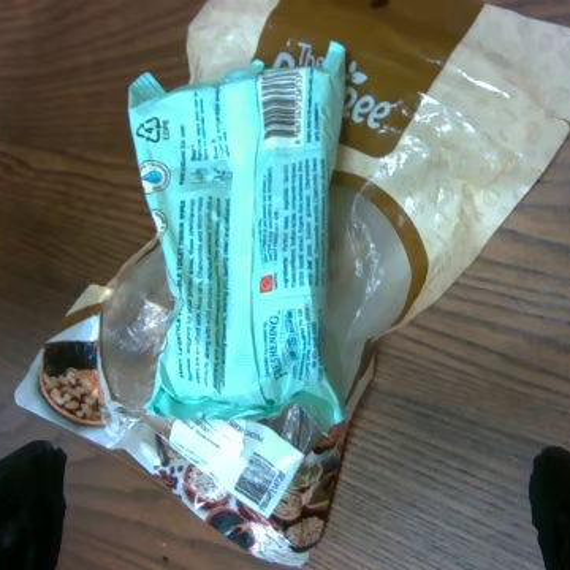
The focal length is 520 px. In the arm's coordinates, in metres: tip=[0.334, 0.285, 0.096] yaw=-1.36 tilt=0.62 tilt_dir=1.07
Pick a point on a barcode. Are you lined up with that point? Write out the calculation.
Barcode: at (281, 108)
Spot straight below the gripper: (447, 369)
Gap right in the picture ≈ -0.045 m
Gap up in the picture ≈ 0.088 m
Picture right, in the arm's axes = (cos(yaw), sin(yaw)) = (cos(-1.36), sin(-1.36)) = (0.209, -0.978)
Picture up, in the arm's axes = (-sin(yaw), cos(yaw)) = (0.978, 0.209)
Move = gap right × picture right + gap up × picture up = -0.045 × (0.209, -0.978) + 0.088 × (0.978, 0.209) = (0.077, 0.062) m
Target = tip + move = (0.334, 0.285) + (0.077, 0.062) = (0.411, 0.347) m
Length of the move = √(0.077² + 0.062²) = 0.099 m
Lined up (within 0.02 m)? 0.099 ≥ 0.02, so no
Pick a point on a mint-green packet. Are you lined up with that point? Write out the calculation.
Mint-green packet: at (238, 238)
Spot straight below the gripper: (447, 369)
Gap right in the picture ≈ -0.055 m
Gap up in the picture ≈ 0.045 m
Picture right, in the arm's axes = (cos(yaw), sin(yaw)) = (cos(-1.36), sin(-1.36)) = (0.209, -0.978)
Picture up, in the arm's axes = (-sin(yaw), cos(yaw)) = (0.978, 0.209)
Move = gap right × picture right + gap up × picture up = -0.055 × (0.209, -0.978) + 0.045 × (0.978, 0.209) = (0.033, 0.063) m
Target = tip + move = (0.334, 0.285) + (0.033, 0.063) = (0.367, 0.348) m
Length of the move = √(0.033² + 0.063²) = 0.071 m
Lined up (within 0.02 m)? 0.071 ≥ 0.02, so no
